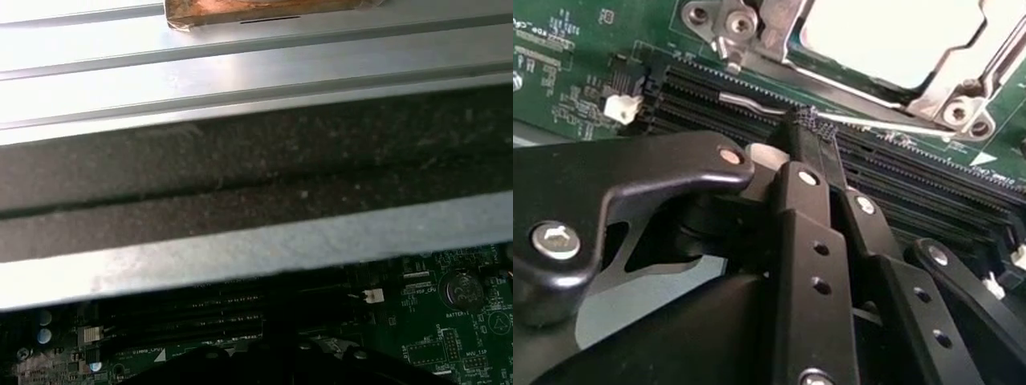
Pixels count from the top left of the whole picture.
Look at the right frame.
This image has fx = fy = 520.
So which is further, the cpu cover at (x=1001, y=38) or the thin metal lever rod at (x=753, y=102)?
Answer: the thin metal lever rod
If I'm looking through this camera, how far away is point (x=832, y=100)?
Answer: Approximately 16.2 cm.
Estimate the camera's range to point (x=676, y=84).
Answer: Its depth is about 16.1 cm.
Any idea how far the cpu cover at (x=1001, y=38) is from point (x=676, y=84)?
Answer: That's roughly 9.5 cm.
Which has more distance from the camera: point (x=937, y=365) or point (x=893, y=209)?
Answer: Point (x=893, y=209) is the more distant one.
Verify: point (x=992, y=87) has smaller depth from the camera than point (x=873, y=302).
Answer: No
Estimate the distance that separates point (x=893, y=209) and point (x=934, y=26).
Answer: ~7.1 cm
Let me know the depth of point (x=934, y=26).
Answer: I'd say 13.7 cm.
